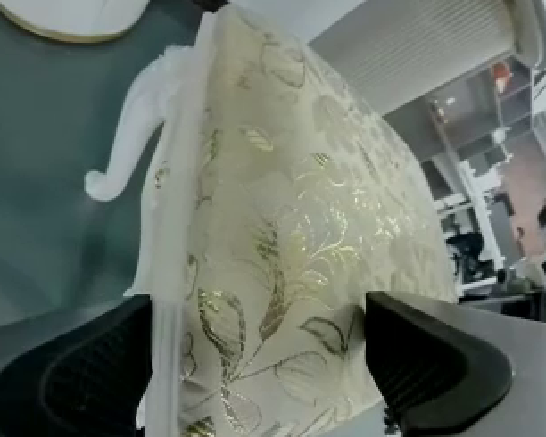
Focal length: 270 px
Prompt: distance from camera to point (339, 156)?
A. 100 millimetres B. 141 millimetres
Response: B

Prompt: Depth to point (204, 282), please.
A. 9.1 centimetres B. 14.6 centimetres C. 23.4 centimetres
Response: A

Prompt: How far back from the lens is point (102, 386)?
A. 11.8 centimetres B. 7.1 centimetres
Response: B

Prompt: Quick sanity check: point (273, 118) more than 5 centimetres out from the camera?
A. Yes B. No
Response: A

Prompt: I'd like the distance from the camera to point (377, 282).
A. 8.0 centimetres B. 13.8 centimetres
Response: B

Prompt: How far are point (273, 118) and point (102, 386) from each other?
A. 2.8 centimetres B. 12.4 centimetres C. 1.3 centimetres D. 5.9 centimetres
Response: B

